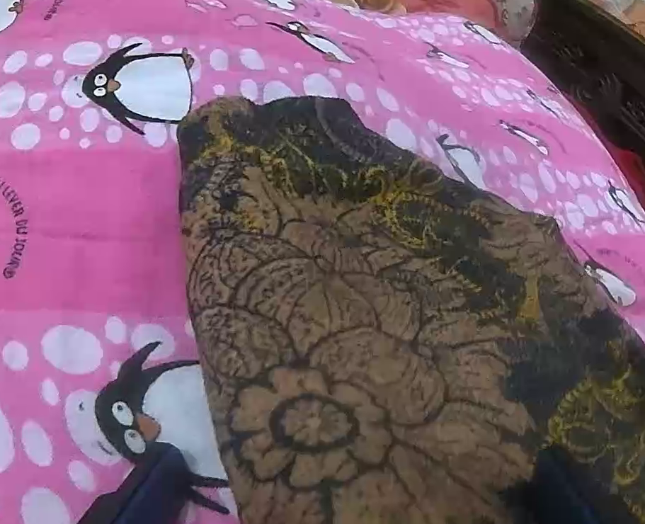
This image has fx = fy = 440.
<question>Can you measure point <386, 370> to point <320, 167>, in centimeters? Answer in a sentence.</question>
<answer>Going straight from point <386, 370> to point <320, 167> covers 8.2 centimeters.</answer>
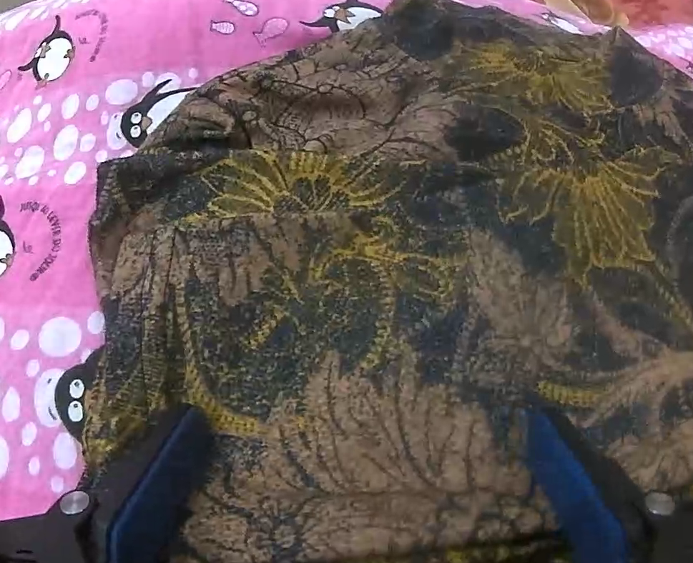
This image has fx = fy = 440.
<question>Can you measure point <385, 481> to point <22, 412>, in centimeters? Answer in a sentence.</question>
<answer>Going straight from point <385, 481> to point <22, 412> covers 11.7 centimeters.</answer>
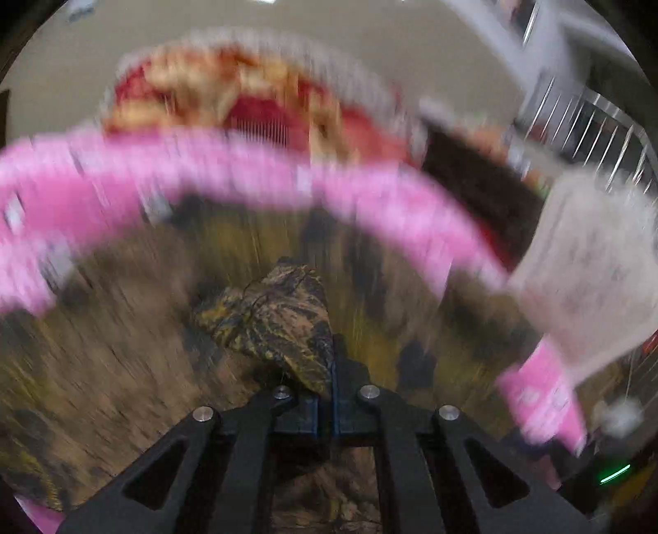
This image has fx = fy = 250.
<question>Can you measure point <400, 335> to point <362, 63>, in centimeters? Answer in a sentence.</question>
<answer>Going straight from point <400, 335> to point <362, 63> covers 115.5 centimeters.</answer>
